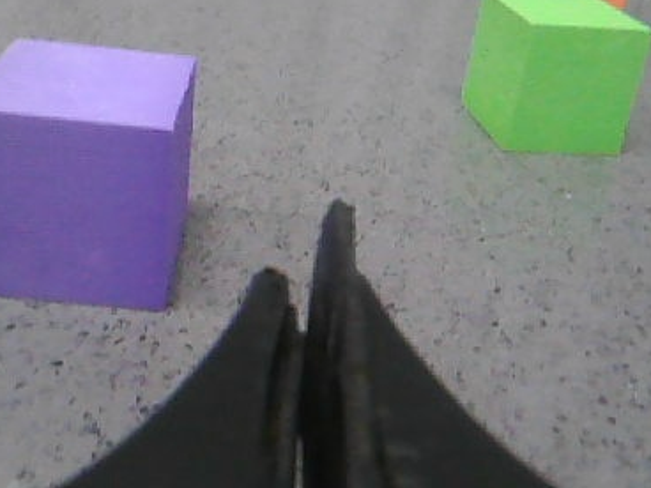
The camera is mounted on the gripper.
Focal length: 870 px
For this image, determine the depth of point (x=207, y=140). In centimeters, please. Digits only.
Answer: 37.3
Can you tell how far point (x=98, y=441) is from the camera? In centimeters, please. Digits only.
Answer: 21.8
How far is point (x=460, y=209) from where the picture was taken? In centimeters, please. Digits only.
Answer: 34.7
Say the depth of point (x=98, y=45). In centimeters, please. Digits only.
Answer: 46.2
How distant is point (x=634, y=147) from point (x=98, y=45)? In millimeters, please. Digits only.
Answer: 285
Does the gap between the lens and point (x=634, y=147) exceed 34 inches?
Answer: no
